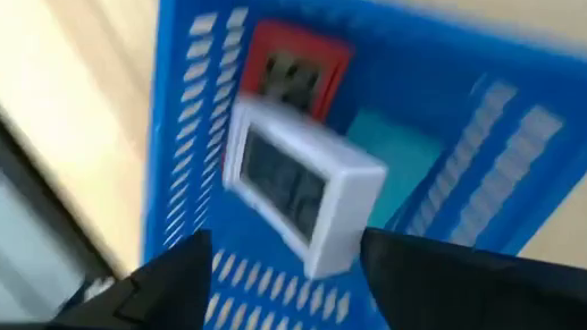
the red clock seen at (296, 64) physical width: 36 millimetres
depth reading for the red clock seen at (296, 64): 137 millimetres
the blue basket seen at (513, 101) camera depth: 115 millimetres
